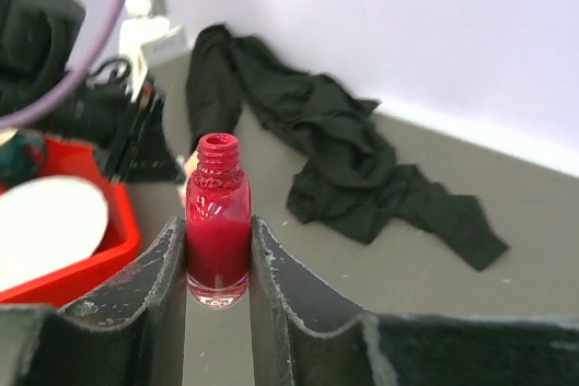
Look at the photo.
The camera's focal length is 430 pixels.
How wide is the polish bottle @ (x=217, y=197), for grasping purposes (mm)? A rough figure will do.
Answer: 19
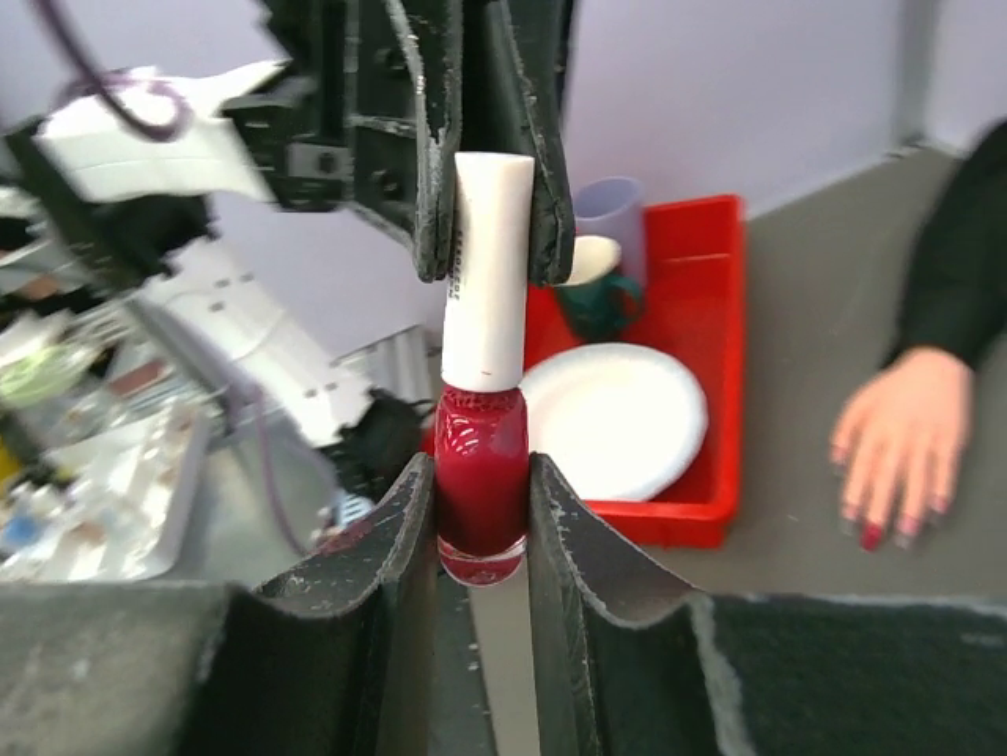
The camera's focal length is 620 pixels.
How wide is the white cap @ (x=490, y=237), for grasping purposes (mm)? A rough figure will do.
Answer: 13
